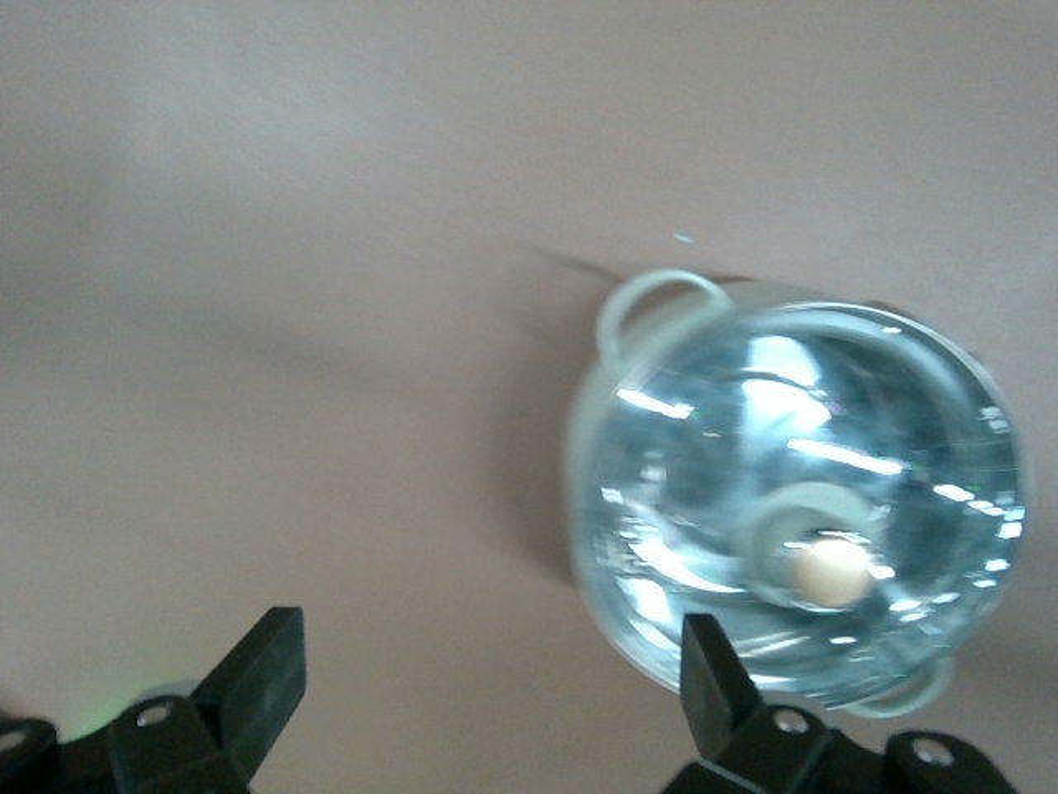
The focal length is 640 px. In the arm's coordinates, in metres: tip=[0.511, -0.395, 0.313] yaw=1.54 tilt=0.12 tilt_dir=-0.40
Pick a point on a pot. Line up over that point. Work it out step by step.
Pot: pixel (777, 513)
Where the gripper would land: (538, 402)
Error right in the image ~ 0.122 m
Error up in the image ~ -0.022 m
Image right, in the arm's axes = (cos(yaw), sin(yaw)) = (cos(1.54), sin(1.54)) = (0.031, 1.000)
Image up, in the arm's axes = (-sin(yaw), cos(yaw)) = (-1.000, 0.031)
Move = error right * image right + error up * image up = 0.122 * (0.031, 1.000) + (-0.022) * (-1.000, 0.031) = (0.026, 0.121) m
Goal = tip + move = (0.511, -0.395) + (0.026, 0.121) = (0.537, -0.274) m
Length of the move = sqrt(0.026**2 + 0.121**2) = 0.124 m
Lined up before the move (within 0.02 m)? 0.124 >= 0.02, so no
